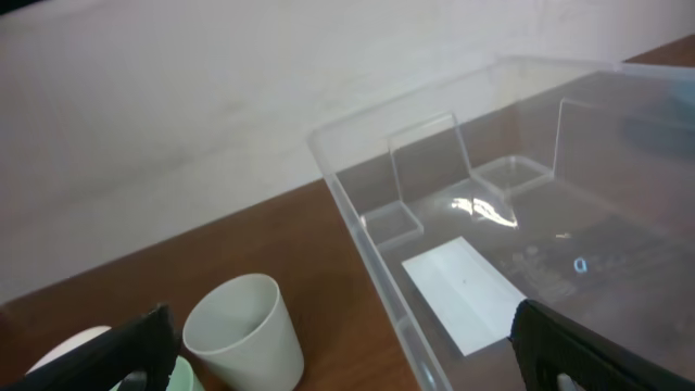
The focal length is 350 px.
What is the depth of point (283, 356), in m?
0.27
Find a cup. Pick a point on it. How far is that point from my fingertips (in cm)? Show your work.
Where the fingertips would meet: pixel (344, 321), depth ≈ 9.5 cm
Cup: pixel (244, 357), depth ≈ 24.5 cm
Forward = object depth - fingertip depth = 24.5 - 9.5 = 15.0 cm
Right of the fingertips ≈ -7.1 cm
Down from the fingertips ≈ 7.9 cm
Distance = √(forward² + right² + down²) = √(15.0² + (-7.1)² + 7.9²) = 18.4 cm
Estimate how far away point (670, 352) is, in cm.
22.8
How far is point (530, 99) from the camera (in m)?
0.42
